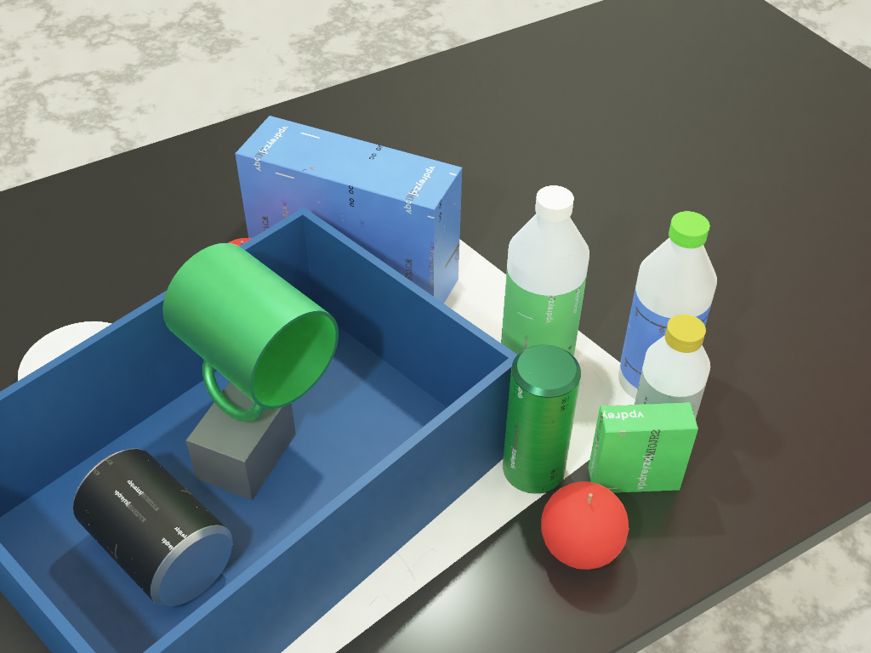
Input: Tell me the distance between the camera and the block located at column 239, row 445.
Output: I'd estimate 849 mm.
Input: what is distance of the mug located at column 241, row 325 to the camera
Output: It's roughly 791 mm from the lens.
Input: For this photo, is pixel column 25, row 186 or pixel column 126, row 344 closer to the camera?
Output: Going with pixel column 126, row 344.
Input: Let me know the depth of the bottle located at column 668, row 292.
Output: The depth is 860 mm.
